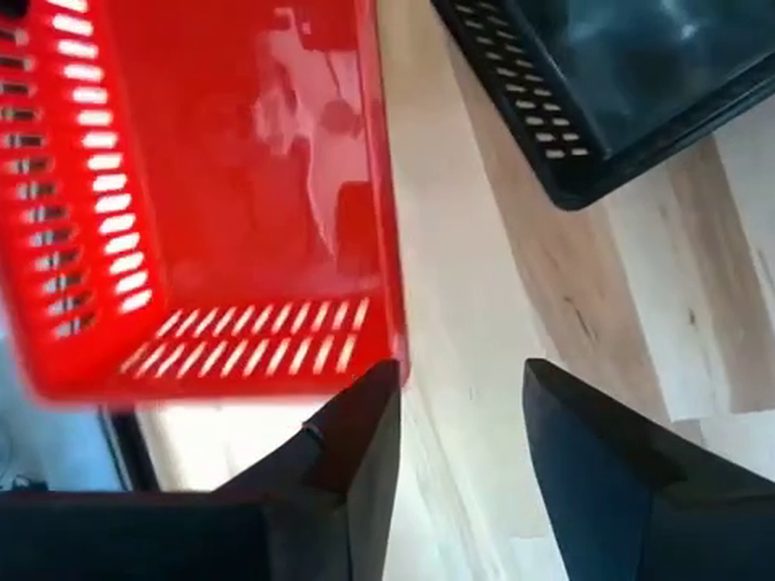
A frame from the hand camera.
left or right from the fingertips to the black basket near (615, 78) - Right
EE-frame vertical error the black basket near (615, 78) - 0.07 m up
the black basket near (615, 78) forward distance from tips along the approach axis - 0.13 m
